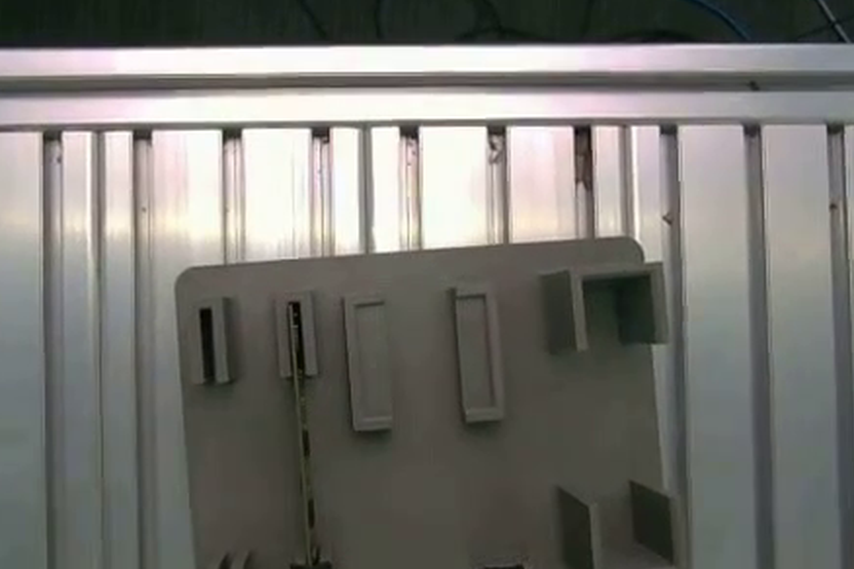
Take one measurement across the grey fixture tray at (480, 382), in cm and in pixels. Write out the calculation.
Physical size ≈ 20.4 cm
Edges: (193, 515), (660, 483)
Size in the image = √((660 − 193)² + (515 − 483)²) = 468 px
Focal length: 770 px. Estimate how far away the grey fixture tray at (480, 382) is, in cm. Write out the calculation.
Distance from the camera = focal length × physical size ÷ size in the image = 770 × 20.4 ÷ 468 = 33.6 cm
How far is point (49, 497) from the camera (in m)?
0.337
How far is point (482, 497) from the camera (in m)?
0.335
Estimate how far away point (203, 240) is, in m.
0.343
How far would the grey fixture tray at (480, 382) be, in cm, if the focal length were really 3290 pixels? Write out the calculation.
Distance from the camera = focal length × physical size ÷ size in the image = 3290 × 20.4 ÷ 468 = 143.4 cm
